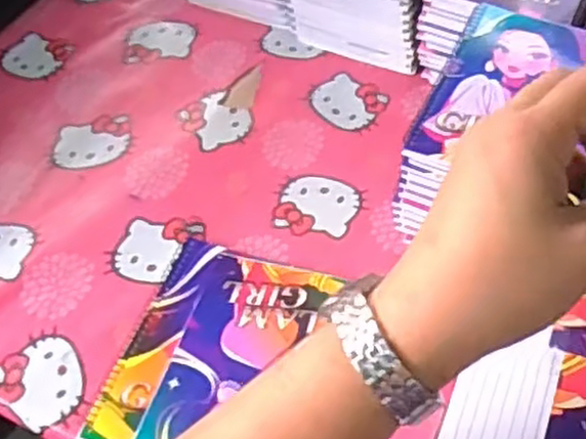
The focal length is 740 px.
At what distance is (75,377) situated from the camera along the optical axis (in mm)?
647

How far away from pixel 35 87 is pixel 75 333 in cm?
33.4

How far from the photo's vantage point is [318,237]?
27.77 inches

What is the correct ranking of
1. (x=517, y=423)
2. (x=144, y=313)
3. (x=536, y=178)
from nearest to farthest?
(x=536, y=178) → (x=517, y=423) → (x=144, y=313)

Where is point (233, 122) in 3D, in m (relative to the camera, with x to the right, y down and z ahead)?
(-0.062, -0.104, 0.794)

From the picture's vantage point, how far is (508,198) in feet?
0.82

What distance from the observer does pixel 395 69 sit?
0.82 metres

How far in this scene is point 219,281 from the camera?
0.67 m

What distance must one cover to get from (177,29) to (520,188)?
2.356 feet

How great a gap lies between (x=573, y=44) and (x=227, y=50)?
39.9cm

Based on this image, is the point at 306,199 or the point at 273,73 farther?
the point at 273,73

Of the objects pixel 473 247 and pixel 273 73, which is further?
pixel 273 73

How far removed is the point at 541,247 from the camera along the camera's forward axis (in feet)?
0.81

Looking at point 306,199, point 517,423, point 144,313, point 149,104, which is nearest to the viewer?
point 517,423

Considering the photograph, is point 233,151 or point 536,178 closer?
point 536,178

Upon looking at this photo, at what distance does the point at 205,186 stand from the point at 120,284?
0.13m

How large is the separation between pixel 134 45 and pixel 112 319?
367 millimetres

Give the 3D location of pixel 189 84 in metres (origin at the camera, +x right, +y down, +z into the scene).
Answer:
(-0.115, -0.152, 0.842)

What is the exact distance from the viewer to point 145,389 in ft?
2.05

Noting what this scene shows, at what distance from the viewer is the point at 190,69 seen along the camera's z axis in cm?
85.5

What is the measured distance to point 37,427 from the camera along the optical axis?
62.6 centimetres

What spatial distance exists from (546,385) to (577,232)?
0.15 meters

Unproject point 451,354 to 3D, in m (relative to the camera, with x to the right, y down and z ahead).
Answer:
(0.056, 0.047, 0.254)
